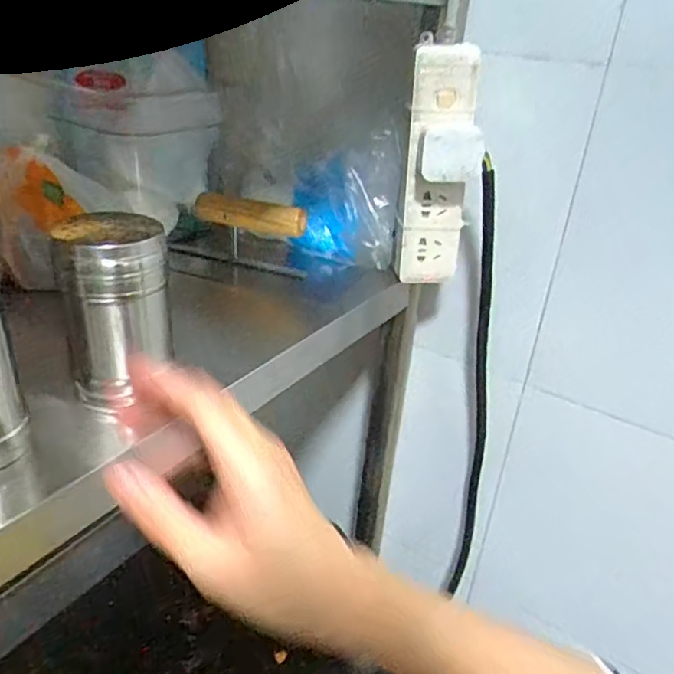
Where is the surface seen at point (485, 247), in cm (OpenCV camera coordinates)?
(13.5, -8.1, 54.4)

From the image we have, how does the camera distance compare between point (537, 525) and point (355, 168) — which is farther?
point (537, 525)

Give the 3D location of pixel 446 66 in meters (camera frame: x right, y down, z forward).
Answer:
(0.087, -0.214, 0.474)

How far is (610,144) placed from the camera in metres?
0.466

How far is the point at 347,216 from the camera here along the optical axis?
1.925ft

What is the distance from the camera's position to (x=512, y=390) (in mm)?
639

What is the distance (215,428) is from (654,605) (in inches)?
22.90

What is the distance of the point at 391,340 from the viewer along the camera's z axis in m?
0.629

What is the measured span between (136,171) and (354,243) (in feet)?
0.700

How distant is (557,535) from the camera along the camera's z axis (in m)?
0.674

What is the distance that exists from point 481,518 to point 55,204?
577 mm

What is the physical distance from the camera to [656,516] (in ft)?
1.864

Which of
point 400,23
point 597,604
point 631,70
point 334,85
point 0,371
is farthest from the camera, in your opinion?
point 597,604

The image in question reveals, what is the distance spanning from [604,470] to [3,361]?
53.2 cm

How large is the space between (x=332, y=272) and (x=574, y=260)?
225mm

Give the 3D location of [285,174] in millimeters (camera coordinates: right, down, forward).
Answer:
(-53, -166, 614)

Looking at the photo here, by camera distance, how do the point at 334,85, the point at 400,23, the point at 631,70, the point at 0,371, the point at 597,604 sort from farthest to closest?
the point at 597,604 > the point at 334,85 > the point at 400,23 > the point at 631,70 > the point at 0,371

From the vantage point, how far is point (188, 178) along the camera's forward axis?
1.981ft

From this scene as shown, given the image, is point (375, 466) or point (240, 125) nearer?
point (240, 125)

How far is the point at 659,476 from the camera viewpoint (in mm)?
540

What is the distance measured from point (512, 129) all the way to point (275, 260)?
0.259m

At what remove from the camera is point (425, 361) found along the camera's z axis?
0.771m
